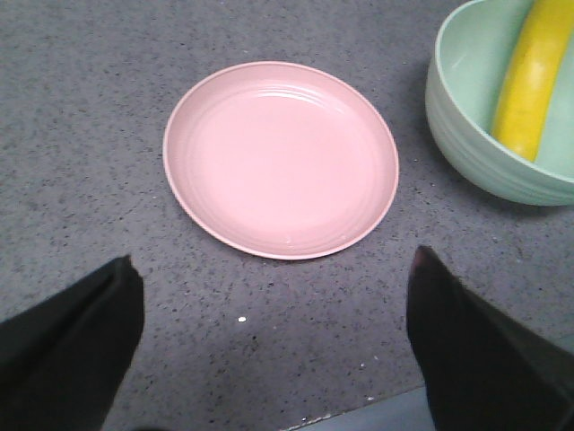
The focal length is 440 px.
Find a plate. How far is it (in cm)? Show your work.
Pixel: (282, 161)
Endpoints: (163, 160), (397, 160)
Apparent span = 397 - 163 = 234 px
Real span ≈ 19.3 cm
Depth = focal length · real span / apparent span = 440 · 19.3 / 234 = 36.3 cm
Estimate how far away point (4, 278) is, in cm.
31.4
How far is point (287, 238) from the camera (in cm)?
34.9
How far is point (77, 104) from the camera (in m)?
0.395
